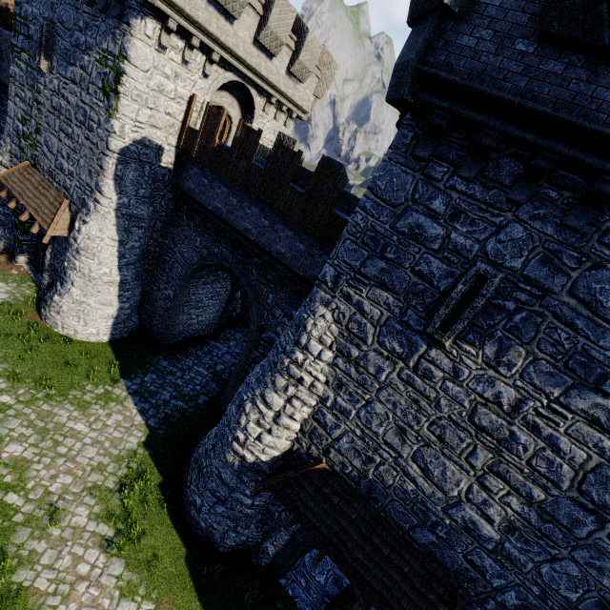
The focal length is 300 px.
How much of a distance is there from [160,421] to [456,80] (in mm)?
15025

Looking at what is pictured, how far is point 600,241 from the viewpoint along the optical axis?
5.25 m

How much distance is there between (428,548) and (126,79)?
17360 mm

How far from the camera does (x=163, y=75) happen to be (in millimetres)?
11625

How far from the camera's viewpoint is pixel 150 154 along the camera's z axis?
1296 centimetres

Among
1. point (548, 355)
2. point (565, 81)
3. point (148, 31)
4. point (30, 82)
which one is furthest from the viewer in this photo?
point (30, 82)

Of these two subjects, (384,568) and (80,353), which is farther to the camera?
(80,353)

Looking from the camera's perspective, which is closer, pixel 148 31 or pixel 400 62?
pixel 400 62

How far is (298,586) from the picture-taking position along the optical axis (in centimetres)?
1052

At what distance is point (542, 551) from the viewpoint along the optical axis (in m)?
6.32

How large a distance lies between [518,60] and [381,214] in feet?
10.9

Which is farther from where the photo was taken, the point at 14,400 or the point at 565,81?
the point at 14,400

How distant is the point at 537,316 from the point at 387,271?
3008mm

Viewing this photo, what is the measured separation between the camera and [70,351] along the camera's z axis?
46.5ft

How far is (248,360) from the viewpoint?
14.1 m

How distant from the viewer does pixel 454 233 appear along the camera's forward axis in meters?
6.34

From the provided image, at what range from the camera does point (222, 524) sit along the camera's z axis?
1025 cm

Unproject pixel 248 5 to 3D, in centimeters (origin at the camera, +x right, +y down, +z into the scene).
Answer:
(-223, -1179, 1200)

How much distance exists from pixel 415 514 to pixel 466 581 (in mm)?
1742

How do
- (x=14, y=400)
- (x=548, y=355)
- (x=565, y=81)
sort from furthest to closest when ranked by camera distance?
1. (x=14, y=400)
2. (x=548, y=355)
3. (x=565, y=81)

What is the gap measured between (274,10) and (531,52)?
11818 millimetres

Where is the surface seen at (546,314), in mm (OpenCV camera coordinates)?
(4561, 171, 5758)

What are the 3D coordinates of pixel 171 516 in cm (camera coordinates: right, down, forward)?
(-463, 730, 1055)
